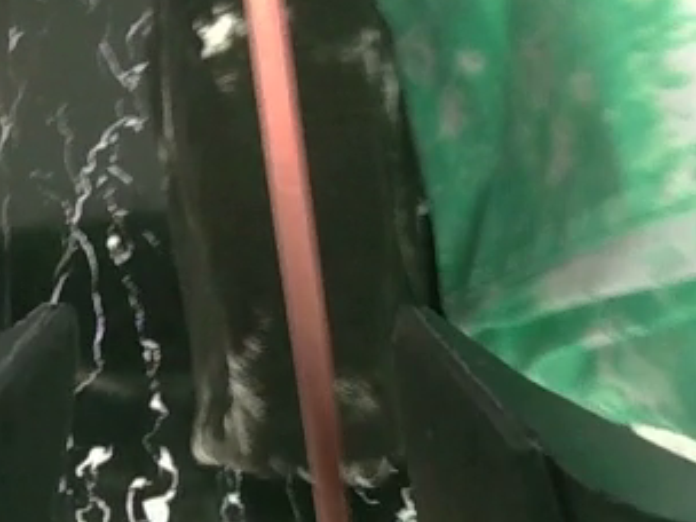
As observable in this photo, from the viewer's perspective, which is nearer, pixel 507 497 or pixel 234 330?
pixel 507 497

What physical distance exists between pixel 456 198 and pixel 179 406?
225mm

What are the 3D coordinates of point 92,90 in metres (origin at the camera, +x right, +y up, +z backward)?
(-0.170, 0.114, -0.578)

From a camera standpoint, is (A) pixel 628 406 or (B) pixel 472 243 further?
(B) pixel 472 243

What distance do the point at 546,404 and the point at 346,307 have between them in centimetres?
11.0

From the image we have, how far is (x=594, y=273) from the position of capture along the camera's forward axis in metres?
0.27

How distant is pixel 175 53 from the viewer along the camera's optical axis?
0.716 ft

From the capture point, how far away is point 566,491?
79 millimetres

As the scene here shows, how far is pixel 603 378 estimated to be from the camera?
0.28 meters

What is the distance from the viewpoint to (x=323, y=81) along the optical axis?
0.719 feet

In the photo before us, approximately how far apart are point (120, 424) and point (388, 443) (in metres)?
0.36

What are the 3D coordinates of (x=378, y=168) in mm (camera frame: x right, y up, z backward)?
(7, 23, -225)

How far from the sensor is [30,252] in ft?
1.81

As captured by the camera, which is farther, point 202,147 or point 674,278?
point 674,278

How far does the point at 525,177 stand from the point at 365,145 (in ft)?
0.42

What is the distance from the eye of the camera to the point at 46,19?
589 mm

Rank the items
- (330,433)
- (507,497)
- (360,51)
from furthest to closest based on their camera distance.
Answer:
1. (360,51)
2. (330,433)
3. (507,497)

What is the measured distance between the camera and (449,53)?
38.3cm

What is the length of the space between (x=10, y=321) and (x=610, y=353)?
1.283 feet

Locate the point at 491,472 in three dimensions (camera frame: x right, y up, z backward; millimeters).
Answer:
(14, -21, -94)

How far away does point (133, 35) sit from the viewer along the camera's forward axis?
0.59m

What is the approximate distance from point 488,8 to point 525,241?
3.63 inches

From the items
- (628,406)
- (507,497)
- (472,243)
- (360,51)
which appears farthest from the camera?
(472,243)
